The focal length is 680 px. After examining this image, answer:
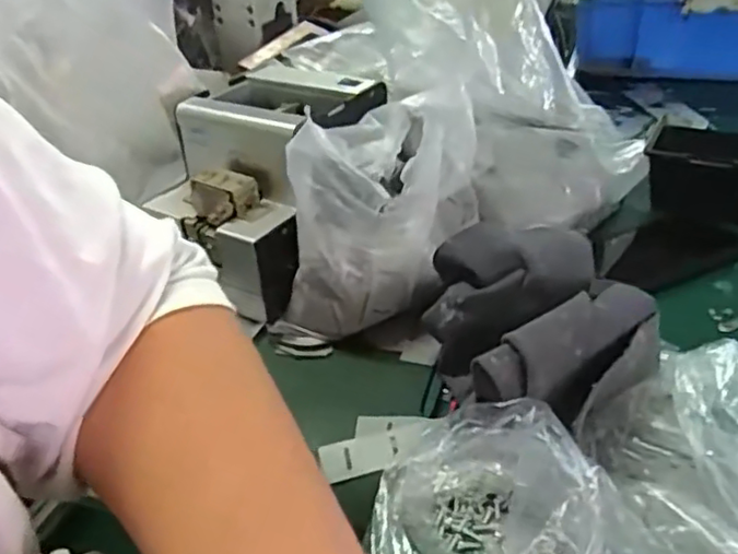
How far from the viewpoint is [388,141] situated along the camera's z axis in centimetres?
49.9

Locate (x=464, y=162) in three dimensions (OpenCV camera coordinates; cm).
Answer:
(7.4, -9.0, 53.1)

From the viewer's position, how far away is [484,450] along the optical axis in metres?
0.39

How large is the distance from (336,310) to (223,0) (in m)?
0.41

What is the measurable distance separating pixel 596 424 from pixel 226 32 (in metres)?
0.55

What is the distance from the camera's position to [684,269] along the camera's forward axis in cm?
58.4

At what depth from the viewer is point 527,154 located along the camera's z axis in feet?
1.91

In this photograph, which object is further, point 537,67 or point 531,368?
point 537,67

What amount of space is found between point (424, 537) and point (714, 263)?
37.4cm

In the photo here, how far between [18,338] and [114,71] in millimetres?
390

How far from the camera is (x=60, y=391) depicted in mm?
268

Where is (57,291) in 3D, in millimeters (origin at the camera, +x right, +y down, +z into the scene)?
(-119, 5, 260)

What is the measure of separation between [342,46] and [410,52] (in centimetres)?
18.0

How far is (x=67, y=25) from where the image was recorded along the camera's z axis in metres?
0.55

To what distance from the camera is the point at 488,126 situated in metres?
0.58

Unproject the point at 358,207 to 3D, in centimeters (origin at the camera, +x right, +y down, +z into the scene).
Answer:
(-0.7, -4.8, 46.4)

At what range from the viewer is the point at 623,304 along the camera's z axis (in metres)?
0.43

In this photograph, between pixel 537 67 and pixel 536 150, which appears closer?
pixel 536 150

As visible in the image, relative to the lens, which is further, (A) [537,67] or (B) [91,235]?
(A) [537,67]

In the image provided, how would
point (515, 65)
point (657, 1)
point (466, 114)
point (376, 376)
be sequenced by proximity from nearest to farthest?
point (376, 376)
point (466, 114)
point (515, 65)
point (657, 1)

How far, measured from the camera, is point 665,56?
1.00m

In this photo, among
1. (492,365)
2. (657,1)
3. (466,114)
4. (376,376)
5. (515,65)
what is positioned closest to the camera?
(492,365)

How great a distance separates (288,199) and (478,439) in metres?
0.25
